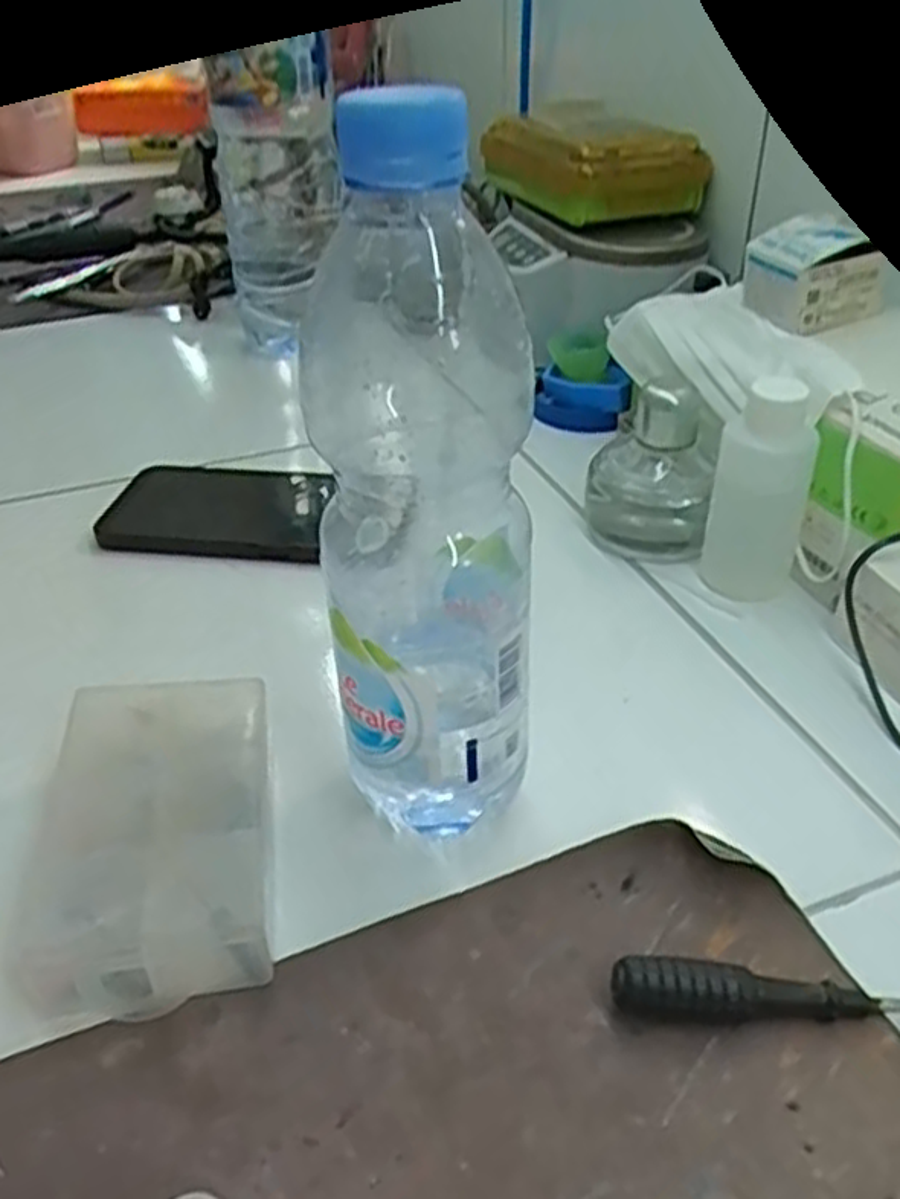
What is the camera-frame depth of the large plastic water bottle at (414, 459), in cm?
29.8
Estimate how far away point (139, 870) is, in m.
0.312
